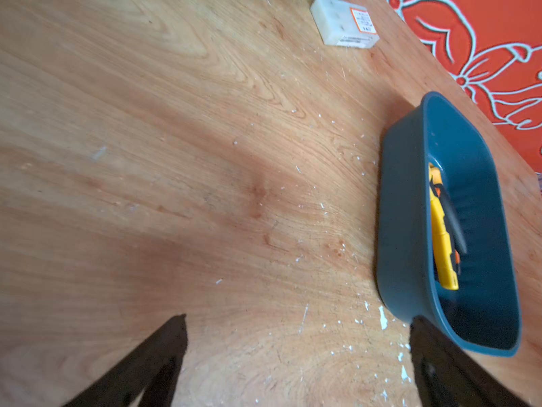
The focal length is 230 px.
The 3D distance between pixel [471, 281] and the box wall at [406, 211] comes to 5.2 in.
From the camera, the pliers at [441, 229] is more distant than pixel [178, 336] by 5.6 in.
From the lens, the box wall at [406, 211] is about 8.1 in away.
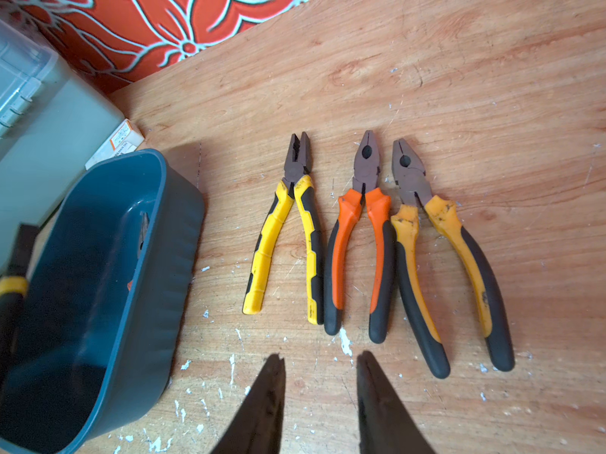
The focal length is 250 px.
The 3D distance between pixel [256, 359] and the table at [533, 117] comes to 11.5 in.
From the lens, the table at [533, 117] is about 7.4 in away.
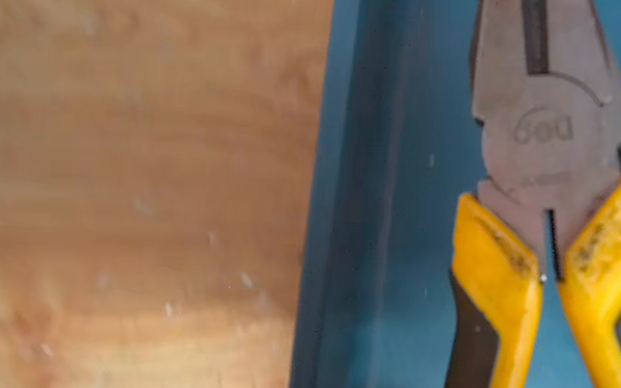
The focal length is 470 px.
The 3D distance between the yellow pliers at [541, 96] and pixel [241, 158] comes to 4.5 in.
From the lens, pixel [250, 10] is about 7.2 in away.
